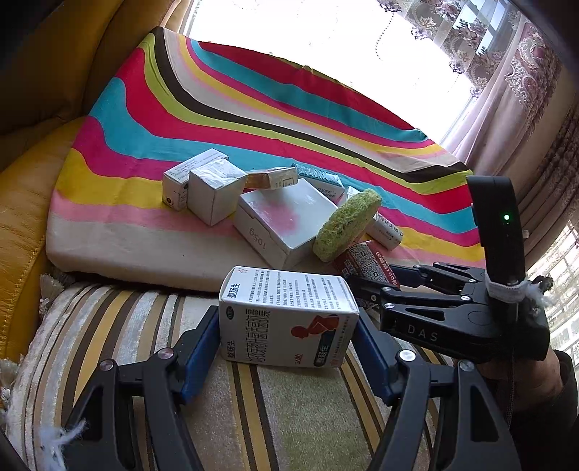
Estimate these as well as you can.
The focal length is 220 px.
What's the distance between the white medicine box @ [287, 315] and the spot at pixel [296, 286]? 1.9 centimeters
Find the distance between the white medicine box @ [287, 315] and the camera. 9.5 centimeters
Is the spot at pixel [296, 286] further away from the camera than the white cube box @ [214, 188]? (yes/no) No
